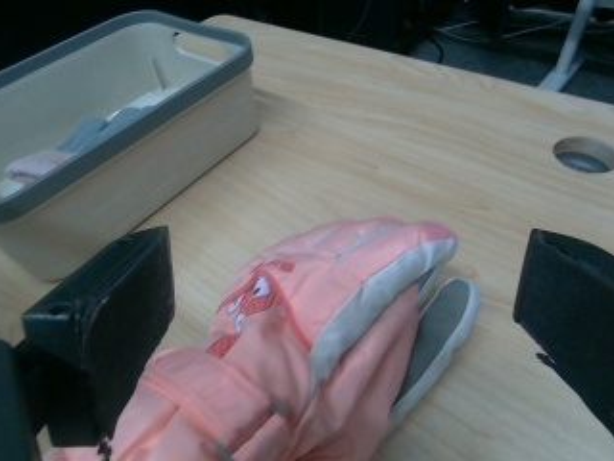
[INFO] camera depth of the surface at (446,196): 338 mm
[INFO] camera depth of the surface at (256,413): 143 mm
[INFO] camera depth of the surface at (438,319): 238 mm
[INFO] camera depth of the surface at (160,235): 85 mm
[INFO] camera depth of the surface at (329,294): 184 mm
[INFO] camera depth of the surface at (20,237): 276 mm
